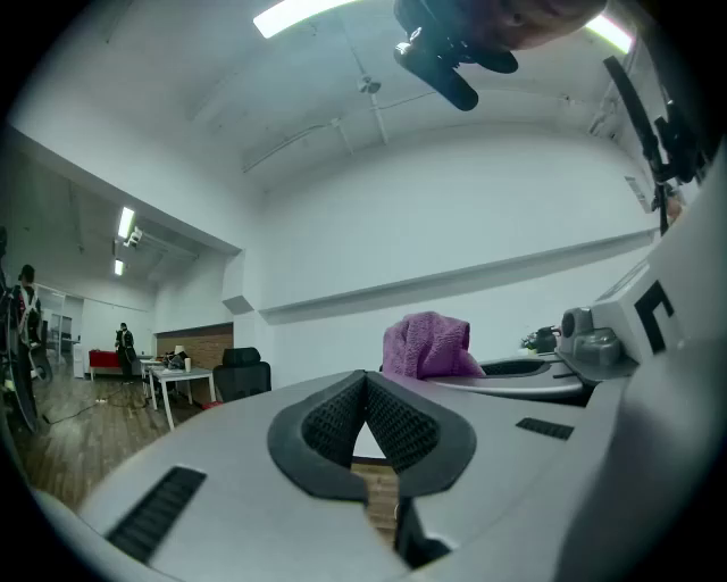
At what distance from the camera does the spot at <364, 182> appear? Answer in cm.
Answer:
about 152.6 centimetres
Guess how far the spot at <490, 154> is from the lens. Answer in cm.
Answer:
about 117.8 centimetres
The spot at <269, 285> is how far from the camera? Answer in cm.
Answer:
about 162.4 centimetres
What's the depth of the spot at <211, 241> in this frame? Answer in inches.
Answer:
about 54.3 inches
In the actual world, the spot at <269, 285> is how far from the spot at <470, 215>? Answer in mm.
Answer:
about 1923 millimetres
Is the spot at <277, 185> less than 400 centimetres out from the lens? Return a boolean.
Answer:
true
